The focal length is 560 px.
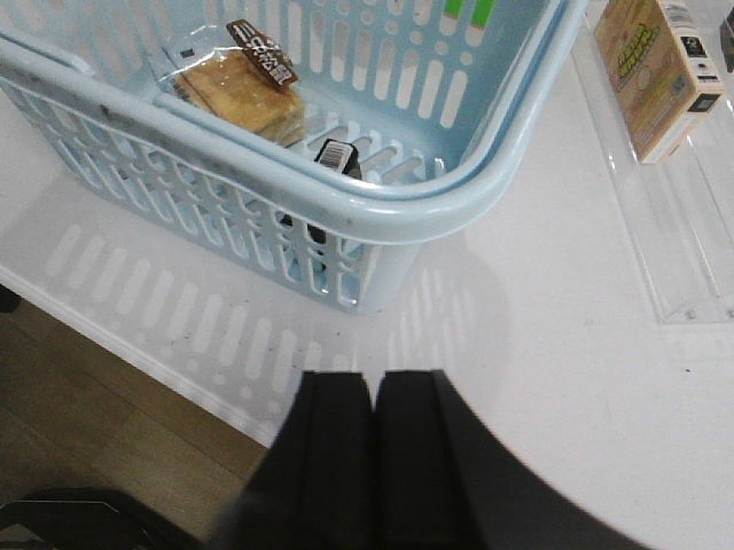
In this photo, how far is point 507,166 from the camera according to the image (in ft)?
0.74

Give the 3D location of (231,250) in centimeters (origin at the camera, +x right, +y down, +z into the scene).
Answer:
(-8.9, -0.8, 37.9)

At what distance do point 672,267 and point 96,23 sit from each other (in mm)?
450

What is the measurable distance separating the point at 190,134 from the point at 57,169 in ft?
0.87

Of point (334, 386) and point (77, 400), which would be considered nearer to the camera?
point (334, 386)

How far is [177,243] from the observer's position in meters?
0.41

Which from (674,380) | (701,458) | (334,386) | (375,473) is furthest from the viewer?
(674,380)

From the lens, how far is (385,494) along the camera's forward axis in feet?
0.26

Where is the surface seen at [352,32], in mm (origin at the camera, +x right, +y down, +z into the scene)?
(-8, -166, 411)

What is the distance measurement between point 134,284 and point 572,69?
41.9 cm

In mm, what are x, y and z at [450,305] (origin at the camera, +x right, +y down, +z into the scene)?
(61, 31, 400)

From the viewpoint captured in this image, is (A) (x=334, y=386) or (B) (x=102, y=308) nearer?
(A) (x=334, y=386)

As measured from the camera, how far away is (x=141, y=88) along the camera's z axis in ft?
1.49

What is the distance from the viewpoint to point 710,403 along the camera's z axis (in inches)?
15.01

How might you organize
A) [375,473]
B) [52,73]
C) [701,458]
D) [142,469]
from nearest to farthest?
[375,473] → [52,73] → [701,458] → [142,469]

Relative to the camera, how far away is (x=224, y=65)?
41.4cm

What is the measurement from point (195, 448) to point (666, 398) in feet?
3.15

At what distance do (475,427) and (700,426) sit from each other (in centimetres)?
35.8

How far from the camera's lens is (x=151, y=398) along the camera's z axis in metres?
1.17

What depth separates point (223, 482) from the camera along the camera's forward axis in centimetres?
110.2

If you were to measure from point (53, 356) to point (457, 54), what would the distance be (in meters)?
1.13

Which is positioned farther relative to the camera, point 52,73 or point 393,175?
point 393,175

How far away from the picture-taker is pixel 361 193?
0.21m
